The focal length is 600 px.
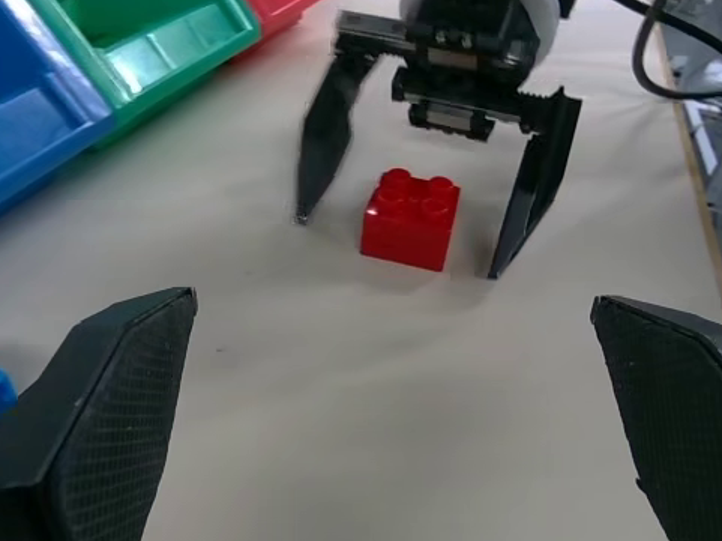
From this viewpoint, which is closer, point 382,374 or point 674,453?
point 674,453

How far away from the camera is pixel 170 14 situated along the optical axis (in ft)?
1.00

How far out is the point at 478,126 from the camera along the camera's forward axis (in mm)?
217

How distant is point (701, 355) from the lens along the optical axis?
0.07 m

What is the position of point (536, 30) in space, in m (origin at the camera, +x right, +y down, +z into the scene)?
(0.058, -0.079, 0.195)

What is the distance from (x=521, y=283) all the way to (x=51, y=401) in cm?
16.7

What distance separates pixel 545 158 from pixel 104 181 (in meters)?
0.17

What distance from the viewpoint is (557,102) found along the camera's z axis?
0.21 metres

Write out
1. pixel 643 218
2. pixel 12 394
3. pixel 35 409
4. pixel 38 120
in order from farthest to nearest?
pixel 643 218 → pixel 38 120 → pixel 12 394 → pixel 35 409

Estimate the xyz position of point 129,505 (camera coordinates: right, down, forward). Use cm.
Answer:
(-2.8, 2.9, 7.1)

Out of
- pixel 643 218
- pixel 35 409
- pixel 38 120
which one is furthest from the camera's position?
pixel 643 218

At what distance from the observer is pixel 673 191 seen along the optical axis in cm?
25.9

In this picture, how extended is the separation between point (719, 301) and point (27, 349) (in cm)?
22.3

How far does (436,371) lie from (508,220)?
0.07m

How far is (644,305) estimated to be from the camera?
94 mm

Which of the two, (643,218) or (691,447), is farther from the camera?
(643,218)

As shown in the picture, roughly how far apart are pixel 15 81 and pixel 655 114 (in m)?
0.30

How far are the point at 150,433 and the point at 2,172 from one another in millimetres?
143

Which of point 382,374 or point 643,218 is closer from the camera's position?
point 382,374

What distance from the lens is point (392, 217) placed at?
199mm

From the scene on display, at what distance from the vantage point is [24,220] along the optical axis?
0.701ft

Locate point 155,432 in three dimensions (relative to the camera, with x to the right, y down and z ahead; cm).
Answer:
(-2.8, 2.2, 8.0)

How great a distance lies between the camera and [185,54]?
0.846 ft
